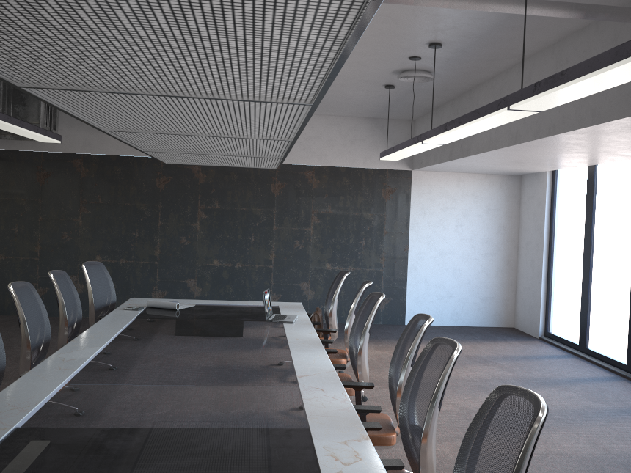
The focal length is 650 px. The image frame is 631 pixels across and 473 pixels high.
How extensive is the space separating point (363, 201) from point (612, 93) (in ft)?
19.9

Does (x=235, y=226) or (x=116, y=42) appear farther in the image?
(x=235, y=226)

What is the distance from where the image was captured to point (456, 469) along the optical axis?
8.51 ft

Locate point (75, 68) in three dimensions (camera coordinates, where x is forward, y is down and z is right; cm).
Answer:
(255, -66, -94)

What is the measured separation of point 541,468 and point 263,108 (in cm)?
333

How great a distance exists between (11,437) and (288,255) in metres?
7.64

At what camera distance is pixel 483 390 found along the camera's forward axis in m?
6.81

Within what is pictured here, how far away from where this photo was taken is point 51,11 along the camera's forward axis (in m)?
1.79

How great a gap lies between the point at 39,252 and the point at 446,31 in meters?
7.39

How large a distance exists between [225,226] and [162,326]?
479 centimetres

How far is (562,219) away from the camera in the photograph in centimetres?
947

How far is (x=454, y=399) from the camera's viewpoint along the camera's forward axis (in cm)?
644

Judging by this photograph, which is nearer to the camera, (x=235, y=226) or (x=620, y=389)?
(x=620, y=389)

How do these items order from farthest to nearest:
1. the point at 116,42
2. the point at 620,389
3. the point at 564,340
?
the point at 564,340
the point at 620,389
the point at 116,42

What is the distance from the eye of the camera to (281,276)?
10.5 meters

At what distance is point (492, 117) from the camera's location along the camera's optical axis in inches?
164

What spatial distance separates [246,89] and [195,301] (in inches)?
186

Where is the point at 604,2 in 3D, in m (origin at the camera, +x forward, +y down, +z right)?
(4.50, -1.64, 2.03)

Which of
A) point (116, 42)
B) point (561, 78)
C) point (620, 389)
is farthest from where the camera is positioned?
point (620, 389)

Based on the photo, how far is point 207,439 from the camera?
2.96 metres

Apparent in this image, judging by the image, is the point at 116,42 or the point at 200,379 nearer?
the point at 116,42

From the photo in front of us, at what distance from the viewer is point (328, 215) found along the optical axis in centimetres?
1050

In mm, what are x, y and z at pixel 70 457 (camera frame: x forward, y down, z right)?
(2703, 904, -1001)
